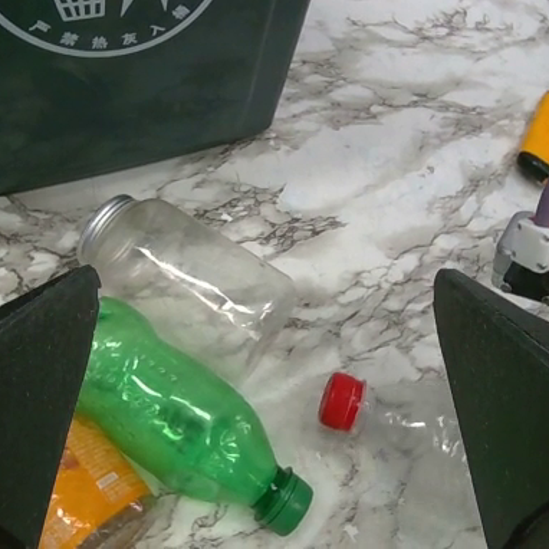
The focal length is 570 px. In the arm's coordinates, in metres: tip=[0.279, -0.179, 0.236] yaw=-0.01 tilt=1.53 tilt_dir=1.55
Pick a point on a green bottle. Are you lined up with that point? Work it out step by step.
Green bottle: pixel (168, 413)
Going straight down, the gripper lands at: (218, 452)
Offset right in the image ≈ -0.027 m
Offset up in the image ≈ 0.017 m
Image right, in the arm's axes = (cos(yaw), sin(yaw)) = (cos(-0.01), sin(-0.01)) = (1.000, -0.010)
Image up, in the arm's axes = (-sin(yaw), cos(yaw)) = (0.010, 1.000)
Move = offset right × image right + offset up × image up = -0.027 × (1.000, -0.010) + 0.017 × (0.010, 1.000) = (-0.027, 0.017) m
Target = tip + move = (0.279, -0.179) + (-0.027, 0.017) = (0.252, -0.162) m
Distance to move = √((-0.027)² + 0.017²) = 0.032 m
Lined up (within 0.02 m)? 0.032 ≥ 0.02, so no
